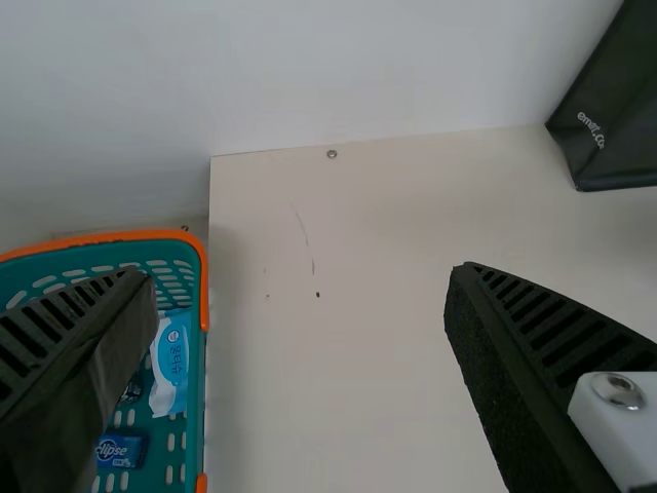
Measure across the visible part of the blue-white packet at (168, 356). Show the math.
Actual size ≈ 13.5 cm
Edge pixels: (166, 414), (171, 310)
Size in the image = √((171 − 166)² + (414 − 310)²) = 104 px
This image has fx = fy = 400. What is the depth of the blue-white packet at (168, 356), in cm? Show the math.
Distance = focal length × actual size / size in the image = 400 × 13.5 / 104 = 51.9 cm
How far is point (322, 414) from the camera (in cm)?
40.3
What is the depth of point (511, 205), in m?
0.518
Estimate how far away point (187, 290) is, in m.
0.547
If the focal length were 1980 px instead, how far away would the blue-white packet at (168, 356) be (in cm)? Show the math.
Distance = focal length × actual size / size in the image = 1980 × 13.5 / 104 = 257.0 cm
